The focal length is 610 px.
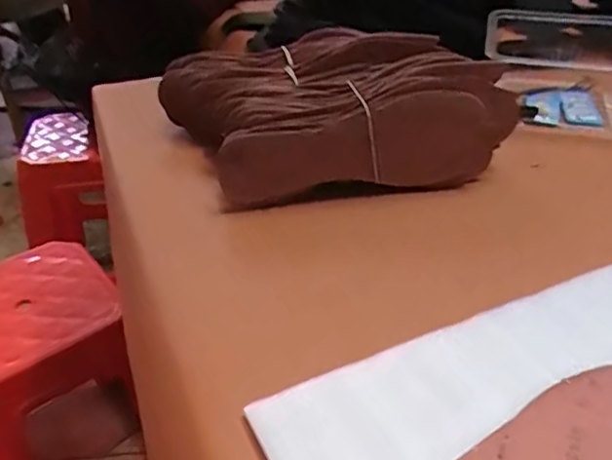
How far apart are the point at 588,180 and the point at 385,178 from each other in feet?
0.753

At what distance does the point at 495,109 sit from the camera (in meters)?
0.592

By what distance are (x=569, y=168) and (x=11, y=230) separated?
235.9 cm

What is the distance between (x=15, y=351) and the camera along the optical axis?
3.282 feet

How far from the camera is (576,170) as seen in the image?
66.4 centimetres

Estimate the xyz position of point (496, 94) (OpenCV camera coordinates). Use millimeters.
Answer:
(184, -131, 594)

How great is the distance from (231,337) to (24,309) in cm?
67.9

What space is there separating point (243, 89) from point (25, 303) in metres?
0.673

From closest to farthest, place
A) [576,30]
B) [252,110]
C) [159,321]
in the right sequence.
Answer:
[159,321]
[252,110]
[576,30]

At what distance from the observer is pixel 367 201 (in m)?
0.597

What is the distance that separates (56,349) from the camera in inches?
38.17

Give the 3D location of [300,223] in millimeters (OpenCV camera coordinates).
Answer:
(-5, -6, 585)

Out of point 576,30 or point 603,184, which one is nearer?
point 603,184

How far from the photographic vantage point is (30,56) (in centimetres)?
158.1

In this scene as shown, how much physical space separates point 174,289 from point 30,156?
126.2 centimetres

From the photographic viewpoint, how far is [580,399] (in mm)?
378

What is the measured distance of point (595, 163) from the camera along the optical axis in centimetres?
67.1

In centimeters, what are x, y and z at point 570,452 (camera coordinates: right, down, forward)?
(15.0, 12.6, 34.8)

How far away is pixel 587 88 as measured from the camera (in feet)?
2.669

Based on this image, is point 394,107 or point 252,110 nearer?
point 394,107

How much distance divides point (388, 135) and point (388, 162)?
0.088ft

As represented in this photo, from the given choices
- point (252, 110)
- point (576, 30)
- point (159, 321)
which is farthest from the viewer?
point (576, 30)

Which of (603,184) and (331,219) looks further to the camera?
(603,184)
